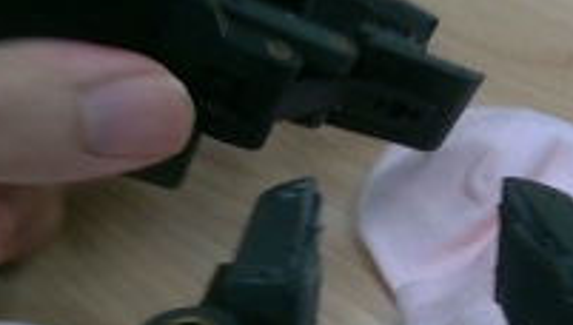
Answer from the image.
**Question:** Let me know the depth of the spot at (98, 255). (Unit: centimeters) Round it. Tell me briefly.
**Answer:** About 19 cm from the camera.

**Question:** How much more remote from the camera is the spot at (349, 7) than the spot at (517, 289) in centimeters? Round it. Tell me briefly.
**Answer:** By about 8 cm.

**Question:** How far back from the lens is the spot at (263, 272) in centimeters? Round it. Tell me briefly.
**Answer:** The camera is 8 cm from the spot at (263, 272).

